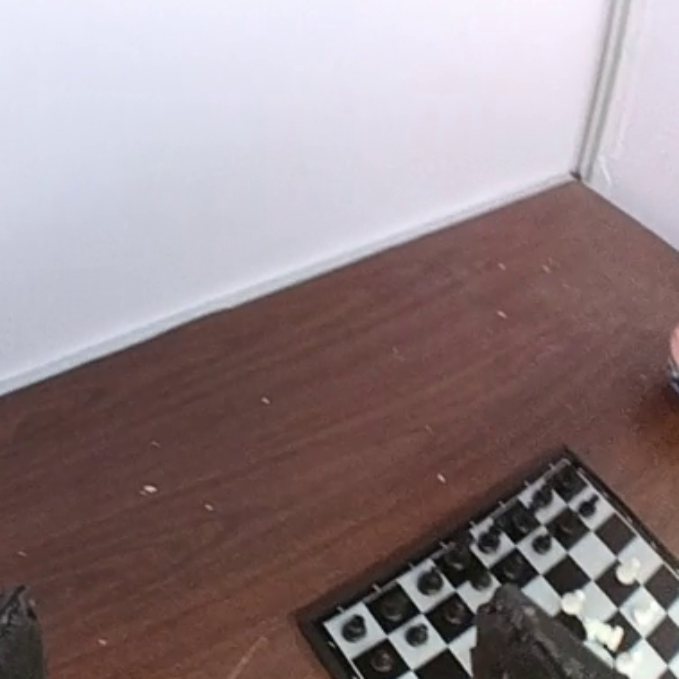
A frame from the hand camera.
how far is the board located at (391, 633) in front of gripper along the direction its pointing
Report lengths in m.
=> 0.193 m in the pointing direction.
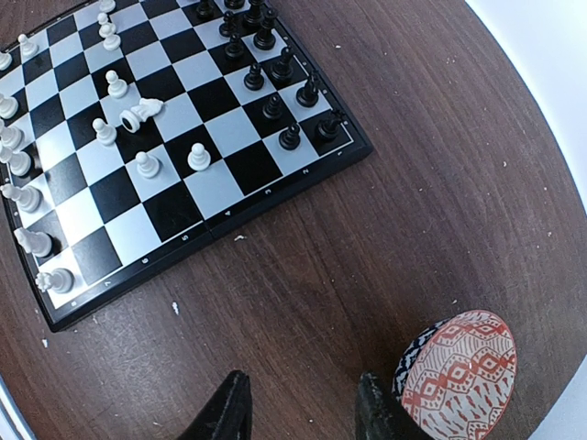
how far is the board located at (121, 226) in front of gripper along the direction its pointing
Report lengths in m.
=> 0.106 m in the pointing direction.
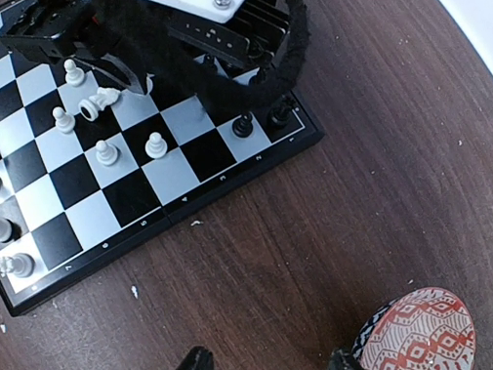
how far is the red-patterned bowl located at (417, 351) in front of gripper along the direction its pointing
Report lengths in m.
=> 0.103 m in the pointing direction.
